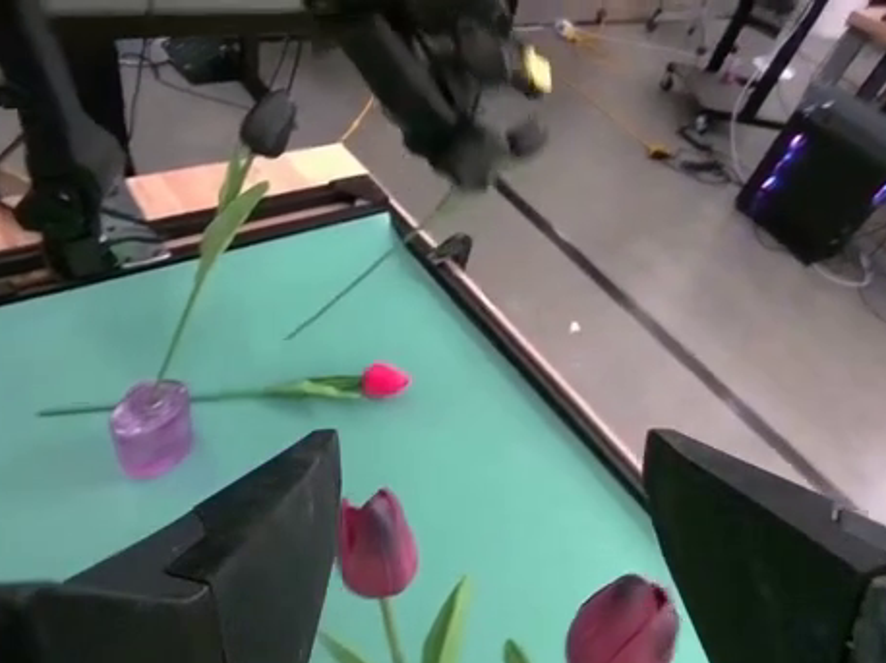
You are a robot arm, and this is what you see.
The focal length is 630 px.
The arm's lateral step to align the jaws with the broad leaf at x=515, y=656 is 16 millimeters to the right.
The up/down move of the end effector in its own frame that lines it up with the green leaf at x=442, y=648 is 168 millimeters down.
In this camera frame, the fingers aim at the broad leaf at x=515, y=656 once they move down.
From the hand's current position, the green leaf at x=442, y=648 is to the left.
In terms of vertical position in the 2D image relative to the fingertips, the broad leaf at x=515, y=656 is further down.
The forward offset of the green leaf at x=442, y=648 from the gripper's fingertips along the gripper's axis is 118 millimeters.
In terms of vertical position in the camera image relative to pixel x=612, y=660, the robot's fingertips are further up.
